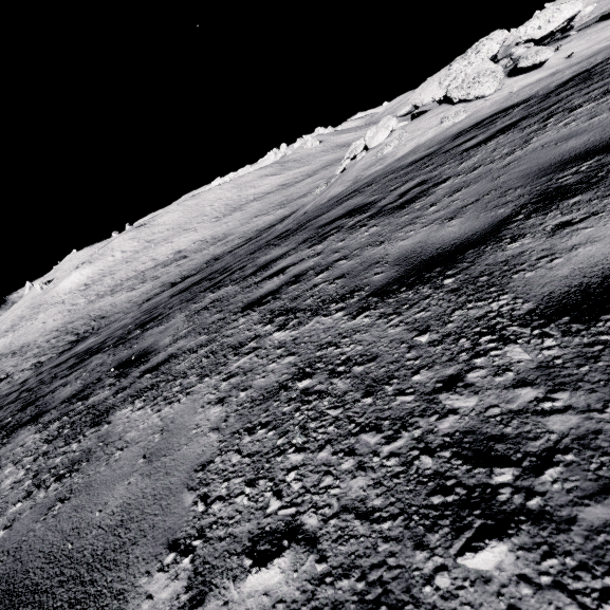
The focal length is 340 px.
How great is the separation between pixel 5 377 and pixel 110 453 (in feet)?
116

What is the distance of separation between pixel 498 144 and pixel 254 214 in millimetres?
48024

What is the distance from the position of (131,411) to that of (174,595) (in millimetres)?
2065

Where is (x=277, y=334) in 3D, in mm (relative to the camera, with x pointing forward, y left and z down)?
(2564, 208, 220)

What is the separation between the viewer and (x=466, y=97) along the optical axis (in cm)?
960

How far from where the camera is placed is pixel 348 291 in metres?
2.56

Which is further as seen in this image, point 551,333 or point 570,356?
point 551,333

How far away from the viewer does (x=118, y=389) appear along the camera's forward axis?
12.3 ft

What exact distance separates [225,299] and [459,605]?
15.9 feet

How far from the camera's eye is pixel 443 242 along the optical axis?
239 centimetres

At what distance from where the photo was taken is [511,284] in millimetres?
1494

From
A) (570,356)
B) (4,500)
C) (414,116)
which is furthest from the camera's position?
(414,116)

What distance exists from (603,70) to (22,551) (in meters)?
8.50

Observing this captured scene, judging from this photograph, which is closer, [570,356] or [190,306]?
[570,356]

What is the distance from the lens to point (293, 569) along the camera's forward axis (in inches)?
35.8

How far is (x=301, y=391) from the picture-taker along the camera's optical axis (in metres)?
1.66

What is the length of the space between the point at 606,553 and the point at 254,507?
936mm

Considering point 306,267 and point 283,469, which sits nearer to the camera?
point 283,469

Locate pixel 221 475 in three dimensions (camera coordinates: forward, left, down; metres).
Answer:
(1.43, 0.35, 0.70)

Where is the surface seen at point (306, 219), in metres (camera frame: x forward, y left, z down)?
(9.26, -0.03, -2.37)

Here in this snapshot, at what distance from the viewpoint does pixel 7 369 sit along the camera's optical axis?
3217 centimetres

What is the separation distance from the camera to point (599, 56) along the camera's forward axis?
6.19m

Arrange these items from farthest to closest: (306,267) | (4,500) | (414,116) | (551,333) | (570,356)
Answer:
(414,116)
(306,267)
(4,500)
(551,333)
(570,356)
